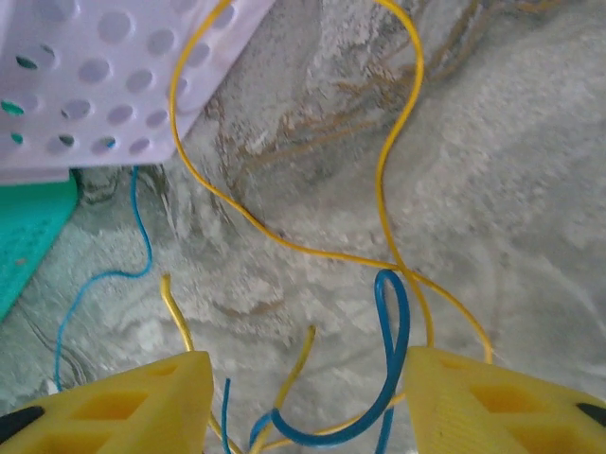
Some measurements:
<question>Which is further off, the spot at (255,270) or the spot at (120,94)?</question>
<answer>spot at (255,270)</answer>
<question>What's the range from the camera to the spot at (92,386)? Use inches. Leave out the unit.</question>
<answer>3</answer>
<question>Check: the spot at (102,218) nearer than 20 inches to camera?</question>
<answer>Yep</answer>
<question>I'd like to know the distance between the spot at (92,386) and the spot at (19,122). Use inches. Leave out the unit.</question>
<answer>3</answer>
